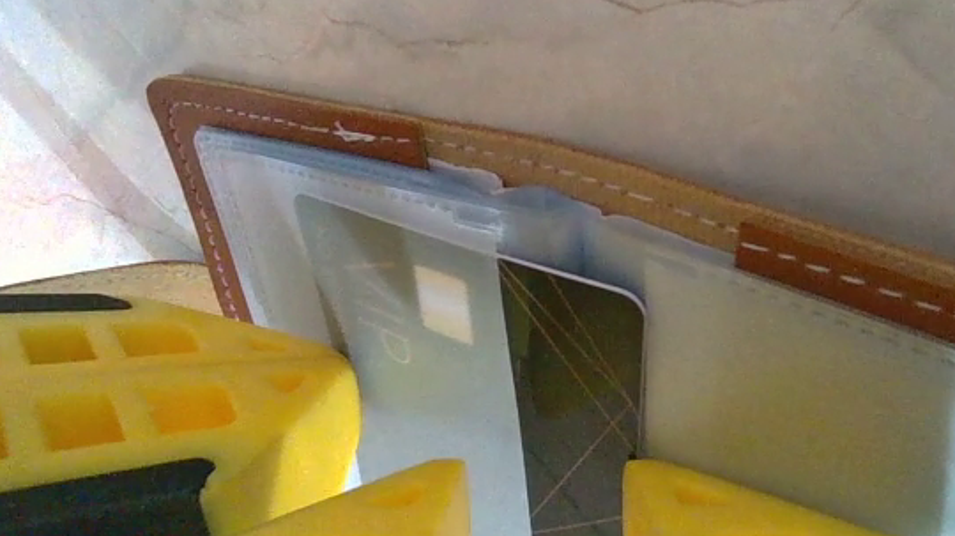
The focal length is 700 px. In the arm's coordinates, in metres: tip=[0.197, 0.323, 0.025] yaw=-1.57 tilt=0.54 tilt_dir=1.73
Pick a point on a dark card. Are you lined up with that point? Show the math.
Dark card: at (579, 407)
Spot straight below the gripper: (561, 471)
Gap right in the image ≈ 0.002 m
Gap up in the image ≈ 0.013 m
Image right, in the arm's axes = (cos(yaw), sin(yaw)) = (cos(-1.57), sin(-1.57)) = (0.001, -1.000)
Image up, in the arm's axes = (-sin(yaw), cos(yaw)) = (1.000, 0.001)
Move = gap right × image right + gap up × image up = 0.002 × (0.001, -1.000) + 0.013 × (1.000, 0.001) = (0.013, -0.002) m
New position = tip + move = (0.197, 0.323) + (0.013, -0.002) = (0.210, 0.321) m
Length of the move = √(0.013² + (-0.002)²) = 0.013 m
Lined up (within 0.02 m)? 0.013 < 0.02, so yes
